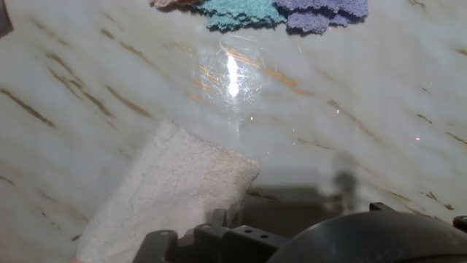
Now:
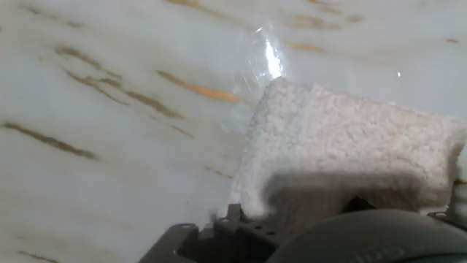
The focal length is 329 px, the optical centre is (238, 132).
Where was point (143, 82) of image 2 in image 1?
[96, 89]
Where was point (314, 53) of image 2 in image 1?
[199, 103]
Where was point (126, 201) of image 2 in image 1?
[66, 157]
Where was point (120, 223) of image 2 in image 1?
[58, 169]
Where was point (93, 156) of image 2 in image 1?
[52, 125]
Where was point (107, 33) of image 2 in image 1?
[82, 54]
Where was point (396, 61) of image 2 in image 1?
[242, 120]
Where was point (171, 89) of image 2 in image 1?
[111, 98]
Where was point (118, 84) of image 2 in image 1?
[80, 86]
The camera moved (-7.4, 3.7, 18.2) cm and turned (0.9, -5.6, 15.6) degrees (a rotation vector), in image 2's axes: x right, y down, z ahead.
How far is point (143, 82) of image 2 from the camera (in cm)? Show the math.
Match in image 1: (96, 89)
Lens distortion: small
Without the rotation = (96, 89) rotated by (-0.9, 5.6, -15.6) degrees = (127, 130)
Parallax in y = 130 − 82 = 48 px
Pixels from centre = 130 − 132 = -2 px
Depth = (focal length × move down − pixels from centre × move ahead) / parallax = (329 × 3.7 − (-2) × 18.2) / 48 = (1217.3 − (-36.4)) / 48 = 1253.7 / 48 = 26.1 cm
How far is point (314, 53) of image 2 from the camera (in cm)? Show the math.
Match in image 1: (199, 103)
Lens distortion: small
Without the rotation = (199, 103) rotated by (-0.9, 5.6, -15.6) degrees = (225, 115)
Parallax in x = 225 − 314 = -89 px
Pixels from centre = 225 − 238 = -13 px
Depth = (focal length × move right − pixels from centre × move ahead) / parallax = (329 × (-7.4) − (-13) × 18.2) / (-89) = (-2434.6 − (-236.6)) / (-89) = -2198 / (-89) = 24.7 cm
